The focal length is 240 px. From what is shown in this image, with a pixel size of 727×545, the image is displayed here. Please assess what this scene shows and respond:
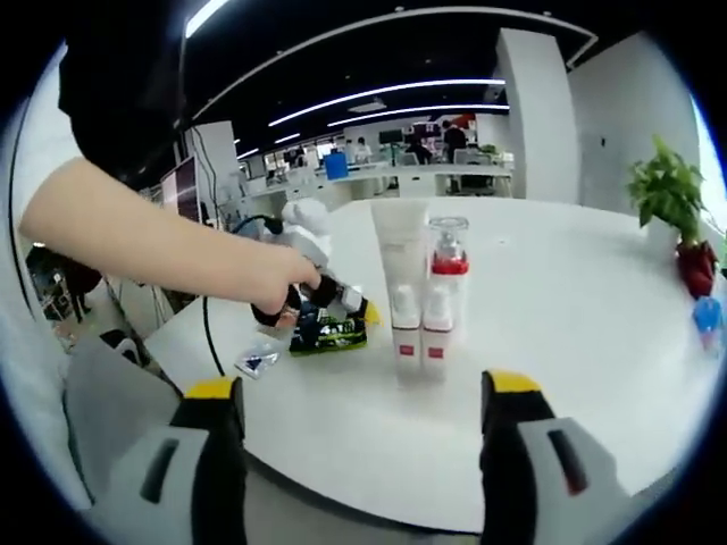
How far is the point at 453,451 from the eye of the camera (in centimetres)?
16.1

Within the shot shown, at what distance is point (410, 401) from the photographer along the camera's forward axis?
0.224m

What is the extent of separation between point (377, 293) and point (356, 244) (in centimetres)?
26.7

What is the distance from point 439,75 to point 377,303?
490.6cm

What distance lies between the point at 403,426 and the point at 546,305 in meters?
0.295

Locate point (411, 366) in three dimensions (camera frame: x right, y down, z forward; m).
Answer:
(0.054, 0.102, 0.237)

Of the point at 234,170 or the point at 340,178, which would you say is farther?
the point at 234,170

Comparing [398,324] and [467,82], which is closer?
[398,324]

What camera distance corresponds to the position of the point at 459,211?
81.2cm

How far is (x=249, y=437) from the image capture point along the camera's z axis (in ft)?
0.647

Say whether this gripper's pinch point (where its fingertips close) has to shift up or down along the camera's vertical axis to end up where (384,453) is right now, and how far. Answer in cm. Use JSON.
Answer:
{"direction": "down", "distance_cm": 11.6}

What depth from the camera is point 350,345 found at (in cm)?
31.0

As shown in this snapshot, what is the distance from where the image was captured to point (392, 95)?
14.396ft

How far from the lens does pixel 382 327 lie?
13.45 inches

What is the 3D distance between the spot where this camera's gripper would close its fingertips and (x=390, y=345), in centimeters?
18.6

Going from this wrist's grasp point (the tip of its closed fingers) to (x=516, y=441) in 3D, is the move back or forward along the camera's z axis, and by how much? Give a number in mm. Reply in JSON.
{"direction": "back", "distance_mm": 79}

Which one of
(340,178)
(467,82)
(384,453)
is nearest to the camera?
(384,453)

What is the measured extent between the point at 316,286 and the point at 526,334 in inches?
11.32

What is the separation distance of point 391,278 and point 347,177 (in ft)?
8.959

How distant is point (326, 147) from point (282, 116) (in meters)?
1.438

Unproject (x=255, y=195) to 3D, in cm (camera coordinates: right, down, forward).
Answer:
(-161.3, -114.8, 325.3)

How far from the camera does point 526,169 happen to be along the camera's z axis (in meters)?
1.917

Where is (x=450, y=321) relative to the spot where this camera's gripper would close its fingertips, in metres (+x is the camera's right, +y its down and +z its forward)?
(0.069, -0.010, 0.073)

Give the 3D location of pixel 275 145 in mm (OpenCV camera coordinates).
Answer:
(-2133, -3129, 5092)

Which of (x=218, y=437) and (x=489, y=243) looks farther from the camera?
(x=489, y=243)

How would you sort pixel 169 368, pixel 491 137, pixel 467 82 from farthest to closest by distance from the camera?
pixel 491 137
pixel 467 82
pixel 169 368

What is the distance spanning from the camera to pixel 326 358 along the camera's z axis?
0.303m
